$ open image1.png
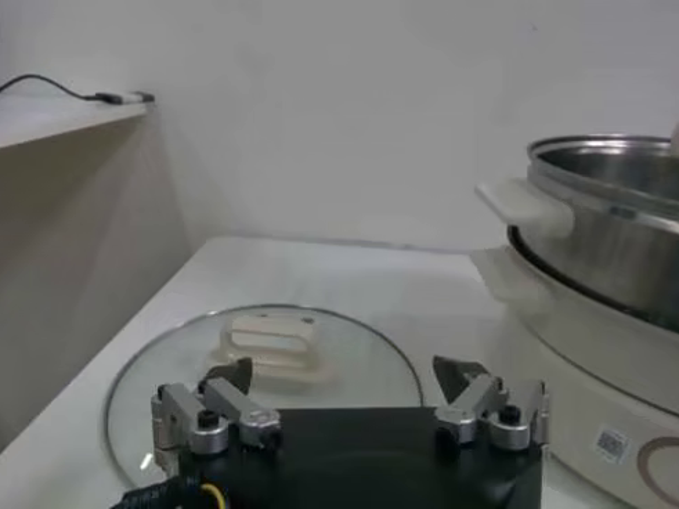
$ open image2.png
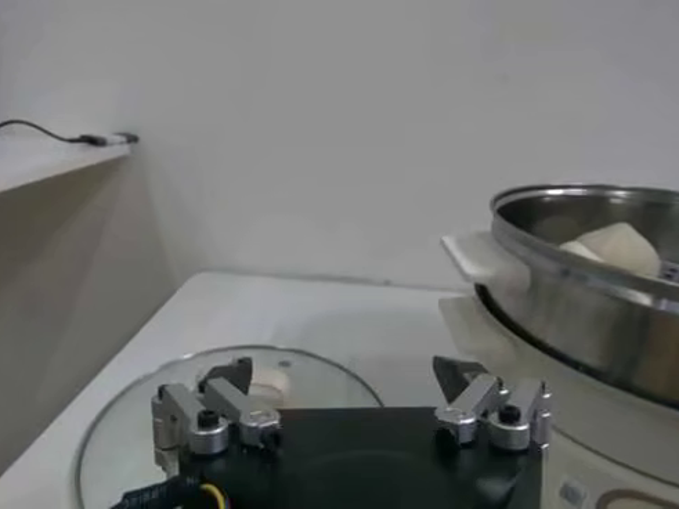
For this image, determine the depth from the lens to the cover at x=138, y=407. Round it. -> 45 centimetres
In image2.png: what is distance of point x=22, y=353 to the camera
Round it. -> 85 centimetres
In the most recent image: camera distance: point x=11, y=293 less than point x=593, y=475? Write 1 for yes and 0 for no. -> 0
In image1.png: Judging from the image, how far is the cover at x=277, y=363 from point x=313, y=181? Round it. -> 37 centimetres
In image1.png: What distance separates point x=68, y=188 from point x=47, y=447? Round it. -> 53 centimetres
